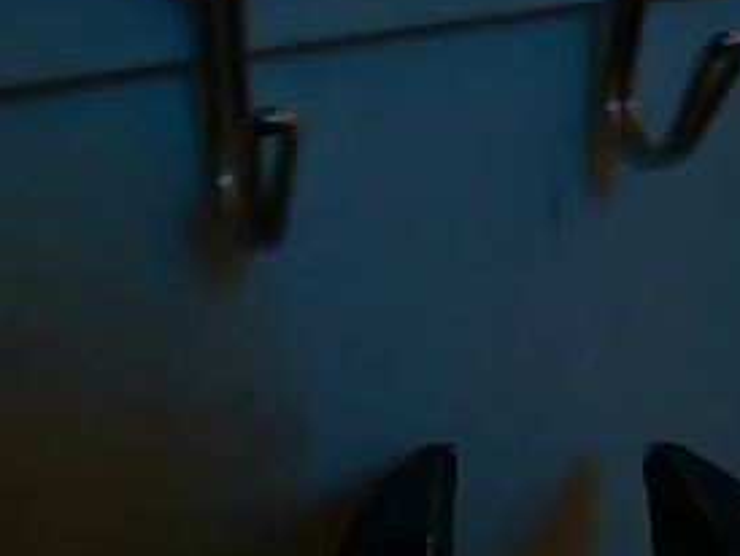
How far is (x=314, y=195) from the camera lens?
0.103 metres

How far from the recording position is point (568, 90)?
111 mm

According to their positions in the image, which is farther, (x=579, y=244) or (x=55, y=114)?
(x=579, y=244)

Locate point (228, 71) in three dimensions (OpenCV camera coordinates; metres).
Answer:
(-0.012, -0.017, 0.094)

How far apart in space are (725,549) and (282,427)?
0.043 meters

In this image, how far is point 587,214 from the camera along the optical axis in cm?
11.6

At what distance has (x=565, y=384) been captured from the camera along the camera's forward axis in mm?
120

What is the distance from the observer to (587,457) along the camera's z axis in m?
0.124

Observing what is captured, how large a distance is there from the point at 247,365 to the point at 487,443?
0.029 meters

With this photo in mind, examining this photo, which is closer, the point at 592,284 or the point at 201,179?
the point at 201,179

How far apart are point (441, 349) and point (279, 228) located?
0.021 metres

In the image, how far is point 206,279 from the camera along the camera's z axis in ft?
0.331

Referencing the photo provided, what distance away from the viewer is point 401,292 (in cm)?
10.8

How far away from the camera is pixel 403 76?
103 mm

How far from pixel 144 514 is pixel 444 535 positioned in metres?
0.029

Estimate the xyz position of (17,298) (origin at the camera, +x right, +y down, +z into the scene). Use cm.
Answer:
(-2.9, 0.2, 9.5)

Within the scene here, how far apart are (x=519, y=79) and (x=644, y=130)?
17 millimetres

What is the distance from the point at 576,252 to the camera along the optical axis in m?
0.117

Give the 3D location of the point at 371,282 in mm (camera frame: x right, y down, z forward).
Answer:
(0, 0, 106)

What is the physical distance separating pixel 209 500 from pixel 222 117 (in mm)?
35
